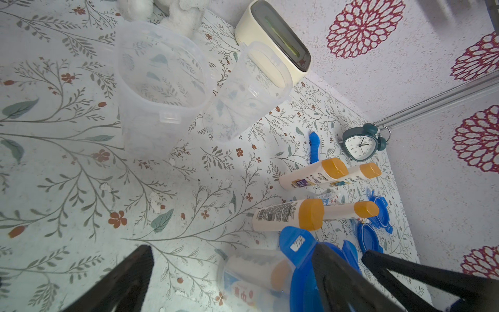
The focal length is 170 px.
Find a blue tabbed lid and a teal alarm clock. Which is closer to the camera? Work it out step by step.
Blue tabbed lid: pixel (304, 295), depth ~ 12.7 cm
Teal alarm clock: pixel (361, 142), depth ~ 50.3 cm
Depths: 12.7 < 50.3
Answer: blue tabbed lid
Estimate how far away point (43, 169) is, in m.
0.185
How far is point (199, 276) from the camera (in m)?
0.228
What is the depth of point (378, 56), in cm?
53.2
